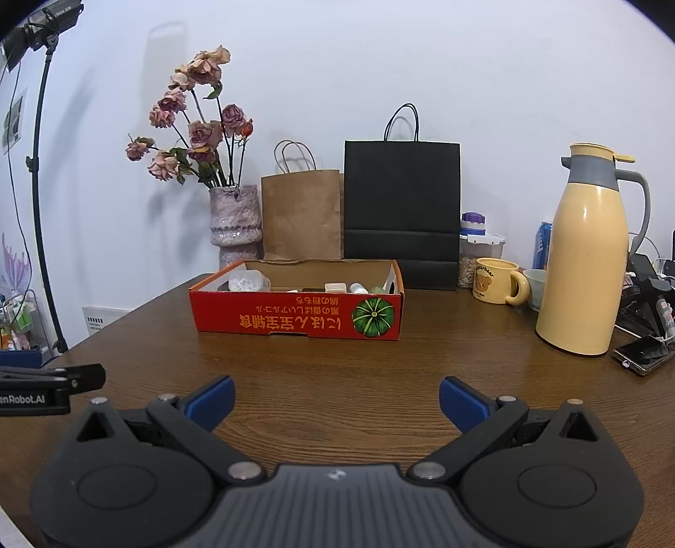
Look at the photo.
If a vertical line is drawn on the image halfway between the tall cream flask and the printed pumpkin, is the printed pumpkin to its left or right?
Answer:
Left
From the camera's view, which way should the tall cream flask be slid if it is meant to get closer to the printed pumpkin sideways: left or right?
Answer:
Left
